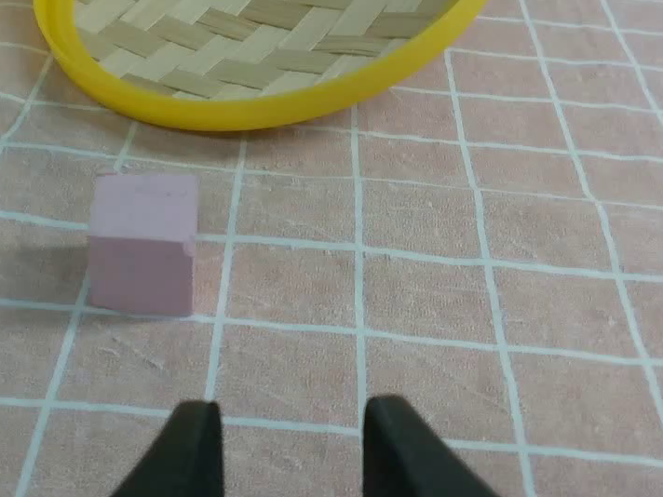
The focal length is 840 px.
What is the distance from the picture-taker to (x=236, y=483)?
0.24m

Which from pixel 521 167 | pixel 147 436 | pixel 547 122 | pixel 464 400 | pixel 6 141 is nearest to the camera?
pixel 147 436

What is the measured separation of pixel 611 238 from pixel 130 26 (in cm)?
23.9

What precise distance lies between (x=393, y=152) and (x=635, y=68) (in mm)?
153

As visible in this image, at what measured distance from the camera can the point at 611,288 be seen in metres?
0.32

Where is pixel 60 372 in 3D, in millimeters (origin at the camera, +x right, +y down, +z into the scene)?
(-84, 39, 258)

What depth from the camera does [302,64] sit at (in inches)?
14.55

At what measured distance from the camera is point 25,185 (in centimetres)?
31.9

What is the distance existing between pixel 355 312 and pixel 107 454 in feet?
0.32

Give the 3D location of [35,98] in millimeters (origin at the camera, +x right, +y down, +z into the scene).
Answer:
(-130, -66, 363)

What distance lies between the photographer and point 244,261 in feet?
1.00

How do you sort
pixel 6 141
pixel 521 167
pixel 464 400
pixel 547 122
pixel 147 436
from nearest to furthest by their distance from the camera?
pixel 147 436
pixel 464 400
pixel 6 141
pixel 521 167
pixel 547 122

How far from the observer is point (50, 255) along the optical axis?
0.29m

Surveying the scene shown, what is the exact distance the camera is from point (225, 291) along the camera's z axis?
29.2 centimetres

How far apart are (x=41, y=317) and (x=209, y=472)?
193mm

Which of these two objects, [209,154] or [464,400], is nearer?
[464,400]

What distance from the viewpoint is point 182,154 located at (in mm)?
345

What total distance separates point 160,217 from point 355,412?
0.09m

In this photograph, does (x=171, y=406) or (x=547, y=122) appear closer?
(x=171, y=406)

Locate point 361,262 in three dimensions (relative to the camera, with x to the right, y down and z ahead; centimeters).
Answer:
(1.1, 0.5, 31.0)

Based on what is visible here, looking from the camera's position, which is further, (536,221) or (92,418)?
(536,221)

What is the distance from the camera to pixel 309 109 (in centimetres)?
34.1

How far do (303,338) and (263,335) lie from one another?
13 mm
